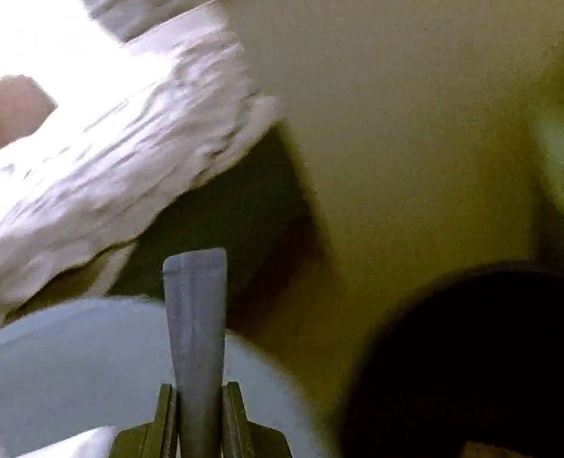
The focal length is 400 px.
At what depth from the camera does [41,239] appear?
0.574 meters

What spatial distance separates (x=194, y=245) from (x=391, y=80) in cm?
48.3

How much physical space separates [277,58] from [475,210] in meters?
0.317

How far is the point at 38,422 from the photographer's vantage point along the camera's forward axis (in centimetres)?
23.1

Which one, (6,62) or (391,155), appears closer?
(391,155)

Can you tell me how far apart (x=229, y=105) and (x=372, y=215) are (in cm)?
55.0

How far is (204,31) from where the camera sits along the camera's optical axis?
172.4cm

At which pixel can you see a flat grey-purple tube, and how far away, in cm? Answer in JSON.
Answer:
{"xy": [195, 339], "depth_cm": 12.1}

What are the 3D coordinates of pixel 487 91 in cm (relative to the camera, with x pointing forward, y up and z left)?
(38.6, 16.1, -23.6)

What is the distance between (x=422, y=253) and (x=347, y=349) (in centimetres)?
34.6

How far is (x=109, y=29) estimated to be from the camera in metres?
1.872

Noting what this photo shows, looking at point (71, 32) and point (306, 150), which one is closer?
point (306, 150)

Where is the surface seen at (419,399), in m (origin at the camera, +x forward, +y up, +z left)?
(0.309, -0.139, -0.126)

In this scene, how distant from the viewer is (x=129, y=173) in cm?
76.3

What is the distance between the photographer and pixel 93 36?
1.954 meters

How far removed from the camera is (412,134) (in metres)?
0.471

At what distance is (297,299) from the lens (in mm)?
993

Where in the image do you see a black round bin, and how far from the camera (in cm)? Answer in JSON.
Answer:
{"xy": [511, 428], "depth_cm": 34.0}

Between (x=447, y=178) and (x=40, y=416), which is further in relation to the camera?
(x=447, y=178)
